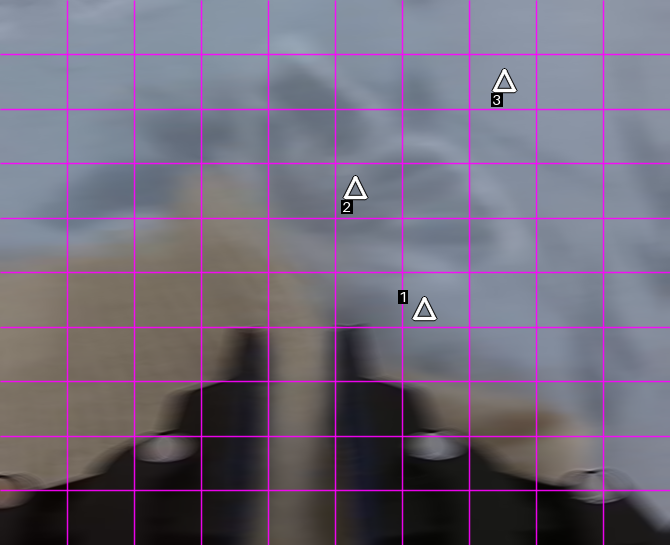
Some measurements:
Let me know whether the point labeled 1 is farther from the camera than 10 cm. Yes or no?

yes

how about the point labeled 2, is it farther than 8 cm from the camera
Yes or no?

yes

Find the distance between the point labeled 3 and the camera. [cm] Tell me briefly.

16.3 cm, roughly.

